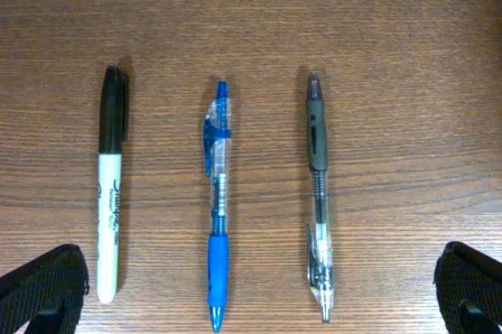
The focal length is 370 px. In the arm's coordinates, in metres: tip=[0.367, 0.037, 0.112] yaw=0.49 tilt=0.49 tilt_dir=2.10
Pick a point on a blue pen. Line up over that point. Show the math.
Blue pen: at (216, 123)
Spot straight below the gripper: (268, 199)
Gap right in the picture ≈ -0.031 m
Gap up in the picture ≈ 0.045 m
Picture right, in the arm's axes = (cos(yaw), sin(yaw)) = (cos(0.49), sin(0.49)) = (0.882, 0.471)
Picture up, in the arm's axes = (-sin(yaw), cos(yaw)) = (-0.471, 0.882)
Move = gap right × picture right + gap up × picture up = -0.031 × (0.882, 0.471) + 0.045 × (-0.471, 0.882) = (-0.049, 0.025) m
Goal = tip + move = (0.367, 0.037) + (-0.049, 0.025) = (0.318, 0.062) m
Distance to move = √((-0.049)² + 0.025²) = 0.055 m
Already lined up (within 0.02 m)? 0.055 ≥ 0.02, so no
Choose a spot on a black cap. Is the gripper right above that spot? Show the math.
Black cap: at (114, 90)
Spot straight below the gripper: (268, 199)
Gap right in the picture ≈ -0.089 m
Gap up in the picture ≈ 0.063 m
Picture right, in the arm's axes = (cos(yaw), sin(yaw)) = (cos(0.49), sin(0.49)) = (0.882, 0.471)
Picture up, in the arm's axes = (-sin(yaw), cos(yaw)) = (-0.471, 0.882)
Move = gap right × picture right + gap up × picture up = -0.089 × (0.882, 0.471) + 0.063 × (-0.471, 0.882) = (-0.108, 0.014) m
Goal = tip + move = (0.367, 0.037) + (-0.108, 0.014) = (0.259, 0.051) m
Distance to move = √((-0.108)² + 0.014²) = 0.109 m
Lined up (within 0.02 m)? 0.109 ≥ 0.02, so no
